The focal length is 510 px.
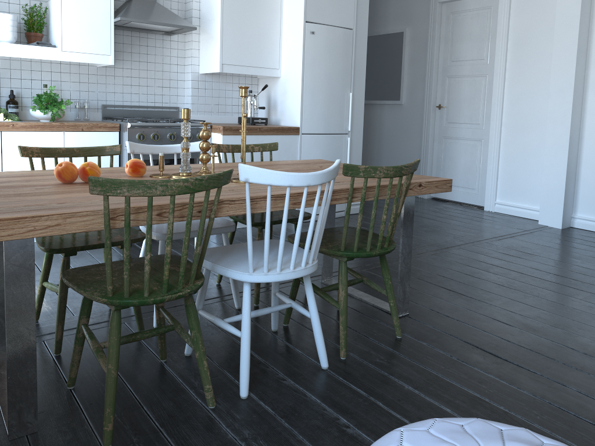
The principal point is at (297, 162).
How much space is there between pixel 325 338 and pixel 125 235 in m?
1.20

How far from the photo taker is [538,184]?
5.17 meters

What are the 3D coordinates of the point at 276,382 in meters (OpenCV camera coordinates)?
(-0.08, 0.83, 1.94)

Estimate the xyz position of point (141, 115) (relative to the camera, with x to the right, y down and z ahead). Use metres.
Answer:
(-1.39, -0.41, 4.55)

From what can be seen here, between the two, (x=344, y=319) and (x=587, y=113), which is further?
(x=587, y=113)

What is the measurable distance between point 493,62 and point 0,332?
516 centimetres

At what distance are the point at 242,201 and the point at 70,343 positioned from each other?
3.56 feet

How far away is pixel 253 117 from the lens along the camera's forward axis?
4607 mm

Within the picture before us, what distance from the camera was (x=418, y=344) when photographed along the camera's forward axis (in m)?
2.30

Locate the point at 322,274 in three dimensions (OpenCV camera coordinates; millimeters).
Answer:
(148, 674, 3066)

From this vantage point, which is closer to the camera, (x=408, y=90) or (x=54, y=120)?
(x=54, y=120)

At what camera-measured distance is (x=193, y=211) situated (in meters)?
1.68

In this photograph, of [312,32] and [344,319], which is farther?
[312,32]

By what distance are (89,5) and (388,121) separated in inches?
160

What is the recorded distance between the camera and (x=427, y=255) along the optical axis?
375 centimetres

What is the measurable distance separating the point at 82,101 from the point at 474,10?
4.24m

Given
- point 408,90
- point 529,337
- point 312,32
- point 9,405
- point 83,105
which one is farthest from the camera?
point 408,90

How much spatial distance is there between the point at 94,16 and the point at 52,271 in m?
1.94

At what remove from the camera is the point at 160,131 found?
4.01 m

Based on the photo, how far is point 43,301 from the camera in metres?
2.64

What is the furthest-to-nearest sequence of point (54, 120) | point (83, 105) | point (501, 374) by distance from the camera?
point (83, 105), point (54, 120), point (501, 374)

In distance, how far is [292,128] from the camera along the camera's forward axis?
4545 mm

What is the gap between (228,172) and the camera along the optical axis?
168cm
